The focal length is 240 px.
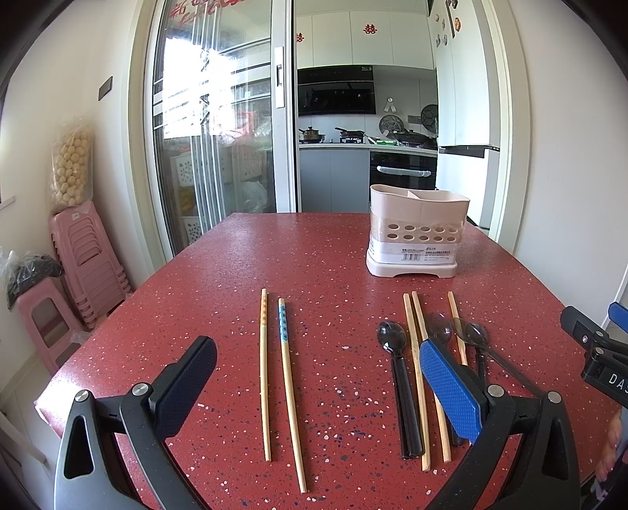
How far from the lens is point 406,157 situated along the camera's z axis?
1769 mm

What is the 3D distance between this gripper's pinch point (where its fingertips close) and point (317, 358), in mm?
114

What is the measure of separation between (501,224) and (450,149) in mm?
719

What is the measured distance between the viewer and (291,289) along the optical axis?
345 mm

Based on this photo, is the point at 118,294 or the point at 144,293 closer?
the point at 144,293

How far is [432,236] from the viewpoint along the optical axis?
0.328m

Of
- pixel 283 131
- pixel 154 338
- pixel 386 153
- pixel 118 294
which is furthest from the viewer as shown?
pixel 386 153

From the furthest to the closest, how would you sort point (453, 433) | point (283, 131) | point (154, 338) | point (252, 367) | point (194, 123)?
1. point (194, 123)
2. point (283, 131)
3. point (154, 338)
4. point (252, 367)
5. point (453, 433)

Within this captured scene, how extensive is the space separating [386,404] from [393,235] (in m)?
0.234

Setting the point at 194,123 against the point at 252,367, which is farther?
the point at 194,123

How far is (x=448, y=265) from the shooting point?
351mm

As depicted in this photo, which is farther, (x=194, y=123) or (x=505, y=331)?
(x=194, y=123)

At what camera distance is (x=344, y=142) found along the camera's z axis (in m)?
2.054

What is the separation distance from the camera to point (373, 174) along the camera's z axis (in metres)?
1.917

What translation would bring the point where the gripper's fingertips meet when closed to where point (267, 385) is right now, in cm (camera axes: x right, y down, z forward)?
(-4.5, 7.2, 6.8)

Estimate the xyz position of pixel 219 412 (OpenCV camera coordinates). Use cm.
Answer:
(-8.4, 12.5, 17.0)

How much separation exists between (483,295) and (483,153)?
1.933 ft

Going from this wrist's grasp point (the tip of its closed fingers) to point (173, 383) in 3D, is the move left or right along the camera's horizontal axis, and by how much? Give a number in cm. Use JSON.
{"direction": "left", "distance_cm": 4.9}

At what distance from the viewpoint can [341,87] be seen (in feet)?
6.266

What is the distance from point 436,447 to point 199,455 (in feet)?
0.607

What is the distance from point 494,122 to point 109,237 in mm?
1863

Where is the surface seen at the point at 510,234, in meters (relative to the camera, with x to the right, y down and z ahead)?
(0.549, -0.096, 0.520)

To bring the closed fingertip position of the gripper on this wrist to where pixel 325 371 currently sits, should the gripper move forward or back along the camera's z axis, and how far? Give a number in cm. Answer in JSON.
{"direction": "forward", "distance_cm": 8.6}

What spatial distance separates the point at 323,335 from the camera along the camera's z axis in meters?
0.260

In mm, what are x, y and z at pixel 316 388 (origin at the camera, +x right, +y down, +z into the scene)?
(0, 108, 198)

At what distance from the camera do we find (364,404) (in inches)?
7.09

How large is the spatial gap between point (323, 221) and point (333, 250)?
18.6 cm
